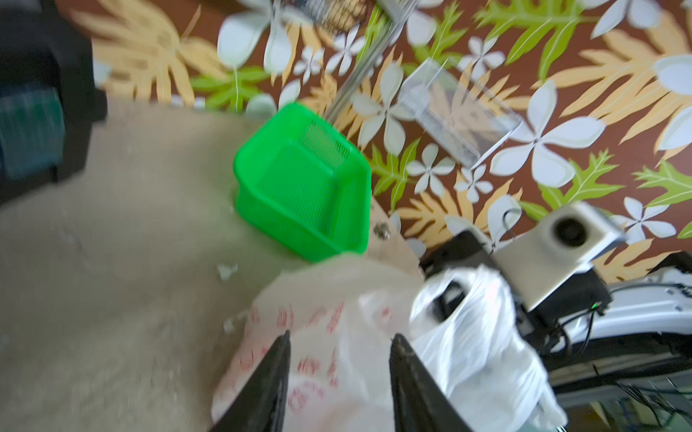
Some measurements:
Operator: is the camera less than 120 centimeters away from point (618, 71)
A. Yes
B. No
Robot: A
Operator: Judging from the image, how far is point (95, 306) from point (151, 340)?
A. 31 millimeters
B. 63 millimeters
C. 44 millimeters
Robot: B
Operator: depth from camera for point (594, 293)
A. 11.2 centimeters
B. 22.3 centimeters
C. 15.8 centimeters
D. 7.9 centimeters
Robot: B
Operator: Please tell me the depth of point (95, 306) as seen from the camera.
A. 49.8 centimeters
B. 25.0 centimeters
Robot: B
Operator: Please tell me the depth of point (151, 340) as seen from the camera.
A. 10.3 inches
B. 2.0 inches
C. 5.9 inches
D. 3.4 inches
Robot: A
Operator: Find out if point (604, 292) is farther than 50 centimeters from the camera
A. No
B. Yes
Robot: A
